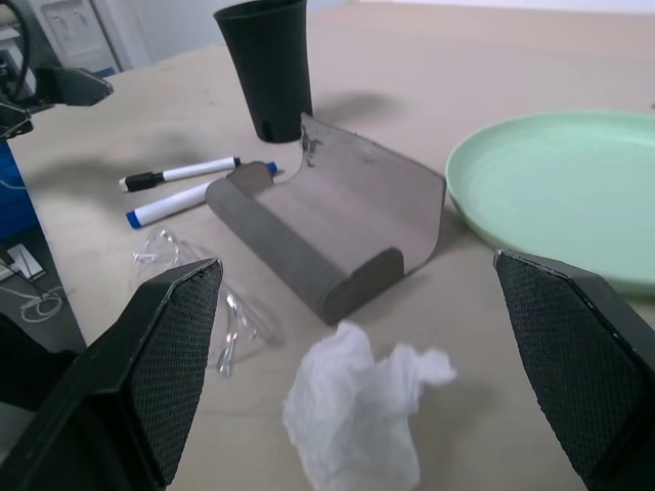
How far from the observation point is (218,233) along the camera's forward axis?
0.967 ft

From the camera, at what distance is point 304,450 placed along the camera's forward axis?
158 mm

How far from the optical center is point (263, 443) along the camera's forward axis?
0.169 m

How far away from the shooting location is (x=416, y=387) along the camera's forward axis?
157mm

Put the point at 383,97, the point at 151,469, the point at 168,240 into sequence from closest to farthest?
the point at 151,469
the point at 168,240
the point at 383,97

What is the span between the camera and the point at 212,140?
42.7 centimetres

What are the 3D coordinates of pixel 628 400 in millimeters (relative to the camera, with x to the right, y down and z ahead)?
(46, 23, 59)

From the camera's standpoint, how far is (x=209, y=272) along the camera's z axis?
3.78 inches

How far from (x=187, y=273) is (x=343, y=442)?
9.5 cm

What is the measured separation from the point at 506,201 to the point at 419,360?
0.155 m

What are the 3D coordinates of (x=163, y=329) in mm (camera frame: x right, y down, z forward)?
(-27, 14, 68)

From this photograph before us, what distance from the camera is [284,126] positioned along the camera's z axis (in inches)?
15.19

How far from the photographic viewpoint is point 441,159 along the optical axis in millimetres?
327

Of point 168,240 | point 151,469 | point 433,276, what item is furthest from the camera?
point 168,240

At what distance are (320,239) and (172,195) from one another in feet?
0.453

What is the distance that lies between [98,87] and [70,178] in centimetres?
10.3

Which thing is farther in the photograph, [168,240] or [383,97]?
[383,97]

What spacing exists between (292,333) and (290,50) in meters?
0.252

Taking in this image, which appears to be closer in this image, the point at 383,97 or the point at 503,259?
the point at 503,259

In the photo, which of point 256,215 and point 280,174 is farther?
point 280,174

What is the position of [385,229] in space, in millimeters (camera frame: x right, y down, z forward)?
(41, -10, 262)

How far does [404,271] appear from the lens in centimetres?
23.5

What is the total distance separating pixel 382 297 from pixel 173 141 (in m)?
0.323
